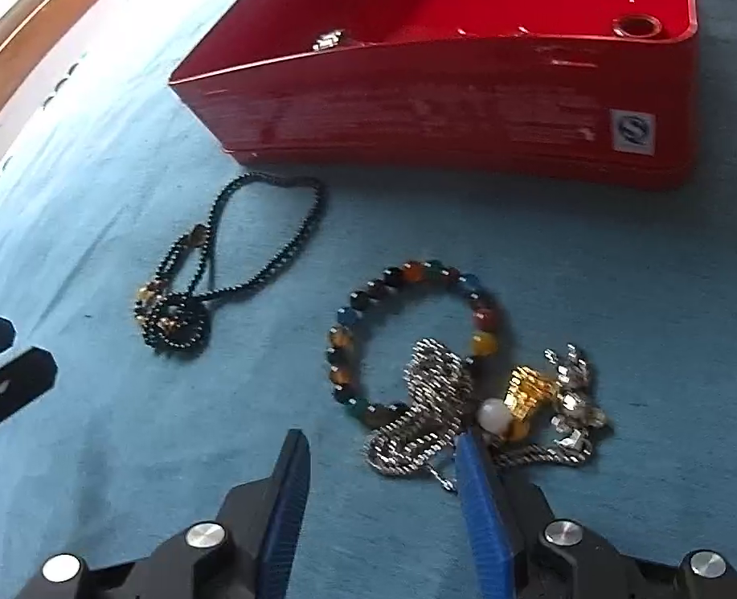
distant one of point <703, 522>, point <459, 182>: point <459, 182>
nearer to lens (point <630, 112> / point <653, 596>): point <653, 596>
point <468, 117> depth estimate: 18 cm
